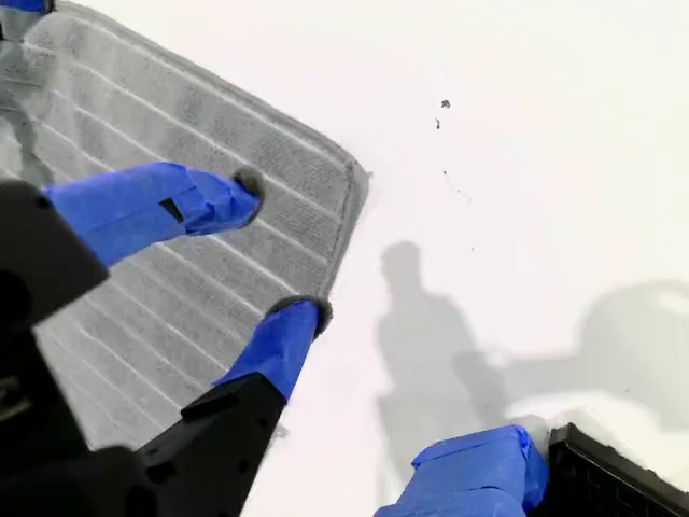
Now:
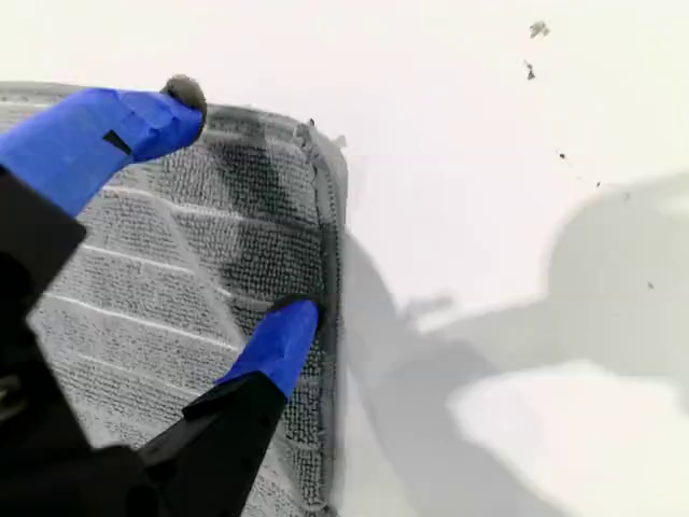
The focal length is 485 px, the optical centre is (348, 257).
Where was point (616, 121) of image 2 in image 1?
[501, 191]
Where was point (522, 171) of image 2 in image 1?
[448, 207]
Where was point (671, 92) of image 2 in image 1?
[531, 183]
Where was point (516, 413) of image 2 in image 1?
[414, 353]
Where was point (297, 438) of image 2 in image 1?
hidden
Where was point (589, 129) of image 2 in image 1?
[486, 192]
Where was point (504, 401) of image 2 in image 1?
[409, 344]
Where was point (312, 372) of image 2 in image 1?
hidden
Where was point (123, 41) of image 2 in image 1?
[229, 61]
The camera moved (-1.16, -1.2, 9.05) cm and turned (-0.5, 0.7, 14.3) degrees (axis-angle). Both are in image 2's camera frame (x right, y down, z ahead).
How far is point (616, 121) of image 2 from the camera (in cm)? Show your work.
Match in image 1: (501, 191)
Lens distortion: small
With the camera's turn undone = (501, 191) rotated by (0.5, -0.7, -14.3) degrees = (473, 152)
Shift in x = 473 - 616 = -143 px
Pixels from centre = 473 - 348 = 125 px
Depth = (focal length * move right - pixels from centre * move ahead) / shift = (485 * (-1.16) - 125 * 9.05) / (-143) = (-562.6 - 1131.25) / (-143) = -1693.85 / (-143) = 11.8 cm
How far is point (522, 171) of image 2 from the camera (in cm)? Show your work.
Match in image 1: (448, 207)
Lens distortion: small
With the camera's turn undone = (448, 207) rotated by (0.5, -0.7, -14.3) degrees = (426, 180)
Shift in x = 426 - 522 = -96 px
Pixels from centre = 426 - 348 = 78 px
Depth = (focal length * move right - pixels from centre * move ahead) / shift = (485 * (-1.16) - 78 * 9.05) / (-96) = (-562.6 - 705.9) / (-96) = -1268.5 / (-96) = 13.2 cm
